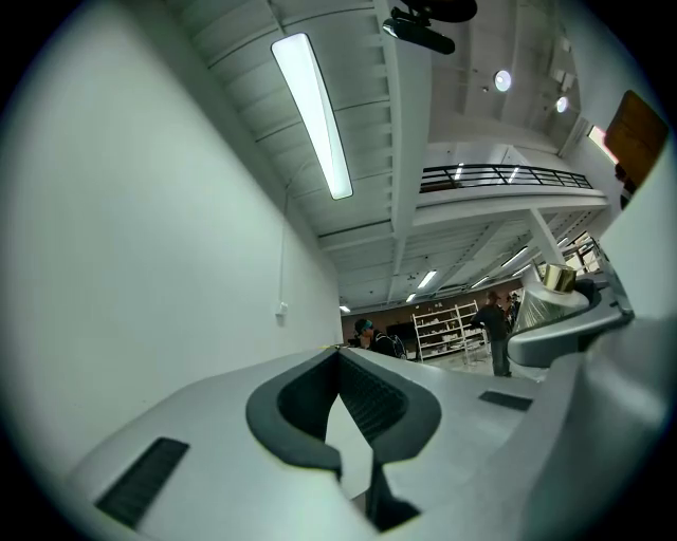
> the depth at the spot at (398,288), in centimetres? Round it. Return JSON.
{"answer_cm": 439}
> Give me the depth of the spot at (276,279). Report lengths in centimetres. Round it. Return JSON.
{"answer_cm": 109}
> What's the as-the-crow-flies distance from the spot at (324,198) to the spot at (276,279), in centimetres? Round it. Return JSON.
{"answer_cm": 109}
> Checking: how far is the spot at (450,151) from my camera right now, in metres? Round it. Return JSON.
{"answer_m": 2.15}
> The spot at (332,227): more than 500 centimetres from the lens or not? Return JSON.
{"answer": false}
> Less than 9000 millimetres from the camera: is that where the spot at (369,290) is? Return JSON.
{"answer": true}
